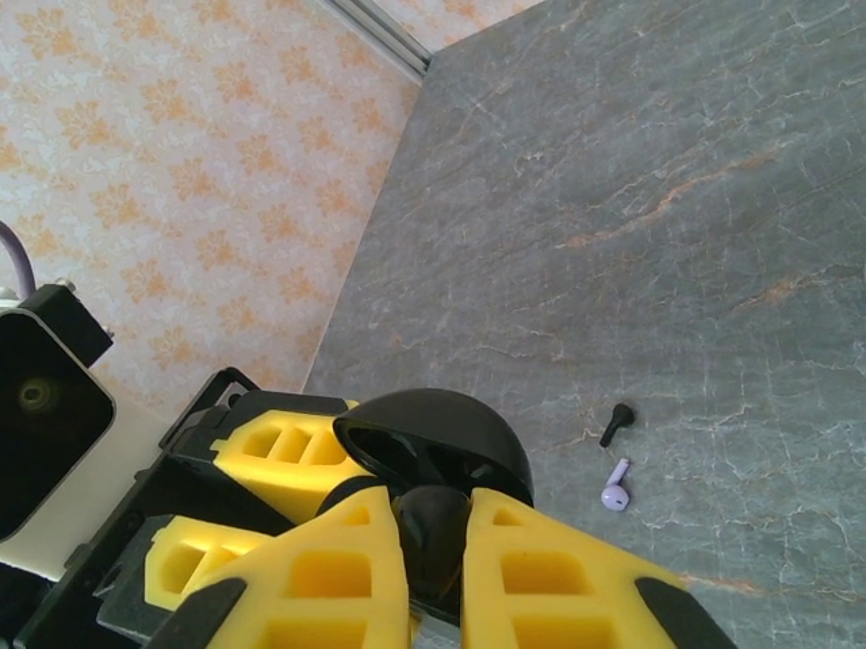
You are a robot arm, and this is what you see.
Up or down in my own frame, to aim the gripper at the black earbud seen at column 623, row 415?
To aim directly at the black earbud seen at column 623, row 415, the end effector must shift, in its own frame, down.

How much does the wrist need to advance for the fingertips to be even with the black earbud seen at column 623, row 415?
The along-axis distance from the fingertips to the black earbud seen at column 623, row 415 works out to 22.0 cm.

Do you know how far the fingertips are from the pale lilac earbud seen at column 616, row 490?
Distance from the claw tips to the pale lilac earbud seen at column 616, row 490 is estimated at 27.9 cm.

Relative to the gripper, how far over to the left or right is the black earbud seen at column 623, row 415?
The side-to-side move that centers the gripper on the black earbud seen at column 623, row 415 is 12.3 cm to the right.

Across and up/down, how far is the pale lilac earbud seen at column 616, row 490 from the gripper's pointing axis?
The sideways and vertical offset from the gripper's axis to the pale lilac earbud seen at column 616, row 490 is 11.3 cm to the right and 17.3 cm down.

